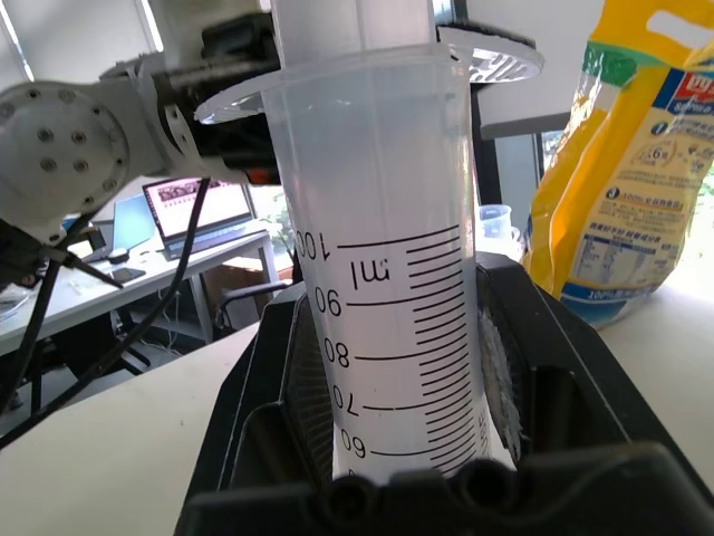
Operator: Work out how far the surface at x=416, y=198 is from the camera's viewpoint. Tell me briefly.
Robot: 7.0 cm.
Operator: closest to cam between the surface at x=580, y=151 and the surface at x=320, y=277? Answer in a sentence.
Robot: I'd say the surface at x=320, y=277.
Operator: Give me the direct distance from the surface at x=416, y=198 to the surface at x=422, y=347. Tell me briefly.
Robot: Roughly 2.5 cm.
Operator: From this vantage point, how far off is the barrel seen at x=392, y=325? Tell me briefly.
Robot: Maybe 7.3 cm.
